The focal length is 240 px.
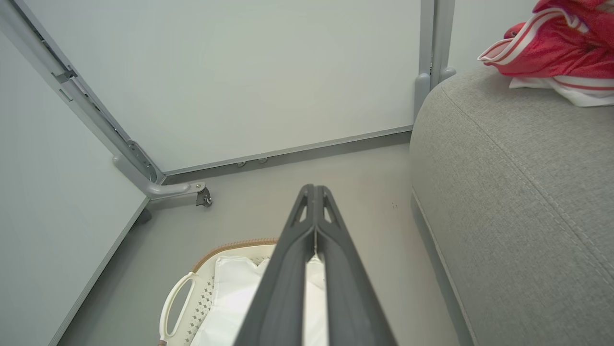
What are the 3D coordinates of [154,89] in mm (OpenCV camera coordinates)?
(-474, -308, 700)

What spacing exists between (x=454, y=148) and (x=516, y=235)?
0.473 feet

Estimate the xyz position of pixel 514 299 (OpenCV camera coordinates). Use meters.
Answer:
(0.196, 0.104, 0.212)

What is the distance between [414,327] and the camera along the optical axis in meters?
0.44

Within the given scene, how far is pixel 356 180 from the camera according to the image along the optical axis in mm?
752

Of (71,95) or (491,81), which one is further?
(71,95)

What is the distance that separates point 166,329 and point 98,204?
0.50 meters

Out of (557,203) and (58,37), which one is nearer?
(557,203)

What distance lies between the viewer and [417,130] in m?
0.45

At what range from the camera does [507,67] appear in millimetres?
272

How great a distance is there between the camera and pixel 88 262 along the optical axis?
0.60 metres

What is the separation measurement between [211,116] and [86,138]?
357 mm

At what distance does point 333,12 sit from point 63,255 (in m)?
0.89

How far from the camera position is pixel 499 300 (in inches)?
9.23

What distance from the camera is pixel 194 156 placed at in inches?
34.43

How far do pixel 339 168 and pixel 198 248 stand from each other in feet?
1.72

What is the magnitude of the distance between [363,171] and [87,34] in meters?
0.88

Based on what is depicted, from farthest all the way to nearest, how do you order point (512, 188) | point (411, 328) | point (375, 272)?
1. point (375, 272)
2. point (411, 328)
3. point (512, 188)

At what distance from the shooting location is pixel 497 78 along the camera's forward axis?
320 mm

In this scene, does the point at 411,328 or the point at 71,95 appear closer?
the point at 411,328

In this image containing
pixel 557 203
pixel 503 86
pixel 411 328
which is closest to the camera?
pixel 557 203

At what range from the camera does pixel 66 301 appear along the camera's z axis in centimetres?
53.3

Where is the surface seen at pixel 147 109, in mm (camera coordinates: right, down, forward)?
(-524, -263, 746)
